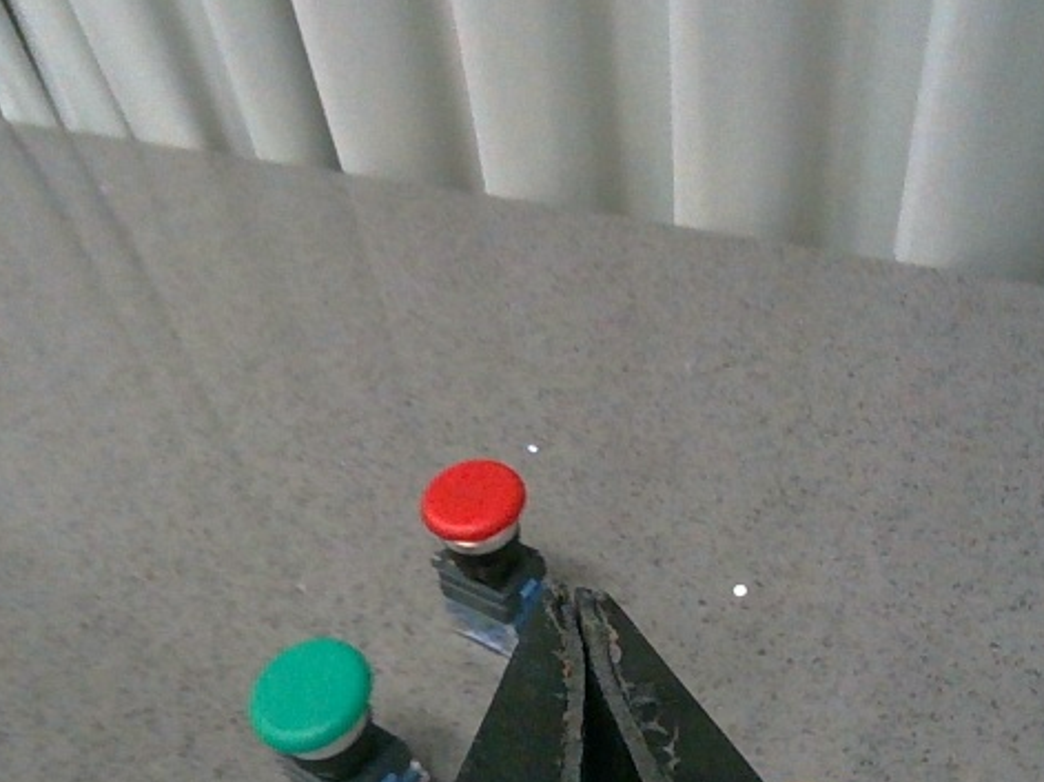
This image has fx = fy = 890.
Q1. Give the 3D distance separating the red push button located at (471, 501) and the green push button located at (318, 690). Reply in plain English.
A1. roughly 8.6 cm

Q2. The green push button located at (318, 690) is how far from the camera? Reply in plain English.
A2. The depth is 26.4 cm.

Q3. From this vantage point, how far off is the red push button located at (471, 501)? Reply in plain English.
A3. 31.6 cm.

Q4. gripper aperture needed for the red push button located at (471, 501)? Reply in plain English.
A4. I'd put it at 3.7 cm.

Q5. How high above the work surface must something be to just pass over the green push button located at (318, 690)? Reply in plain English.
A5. Its top is 8.1 cm up.

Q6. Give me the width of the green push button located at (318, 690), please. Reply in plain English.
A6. Approximately 3.7 cm.

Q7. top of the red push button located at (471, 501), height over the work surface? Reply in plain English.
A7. It reaches 7.9 cm.

